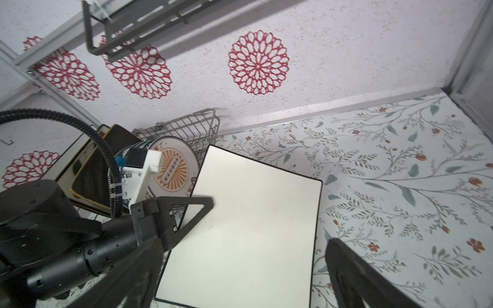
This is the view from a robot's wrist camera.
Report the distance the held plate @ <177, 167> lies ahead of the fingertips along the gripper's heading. 34.9 centimeters
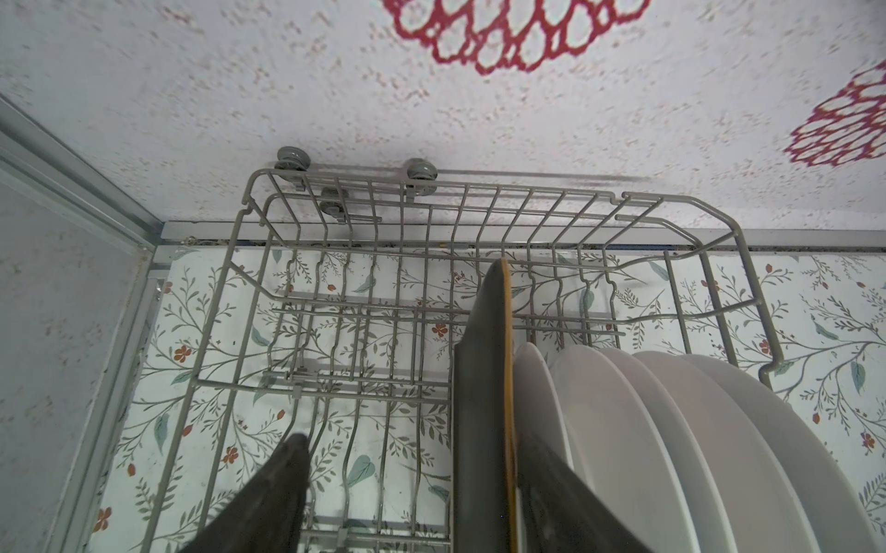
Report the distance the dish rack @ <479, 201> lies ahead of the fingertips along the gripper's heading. 26.2 centimeters
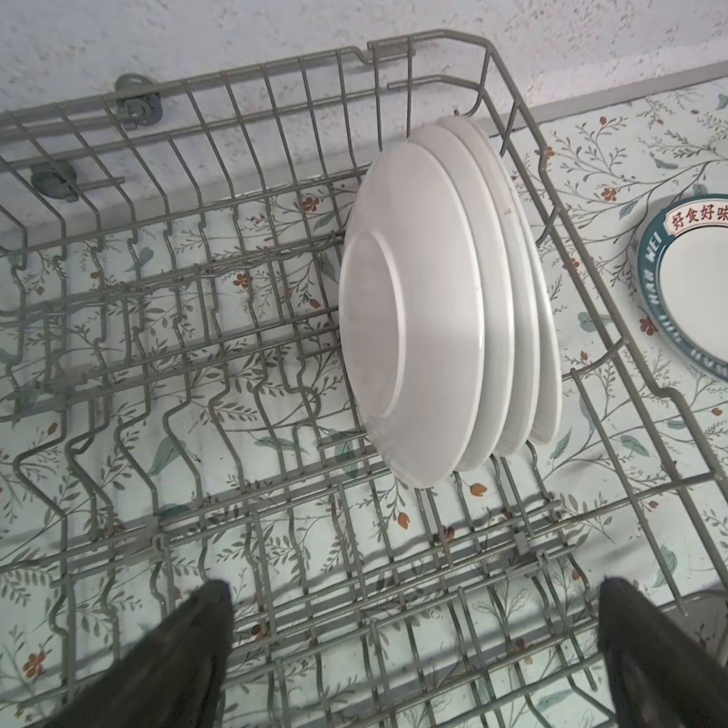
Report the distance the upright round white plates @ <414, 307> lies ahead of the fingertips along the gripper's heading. 12.2 centimeters
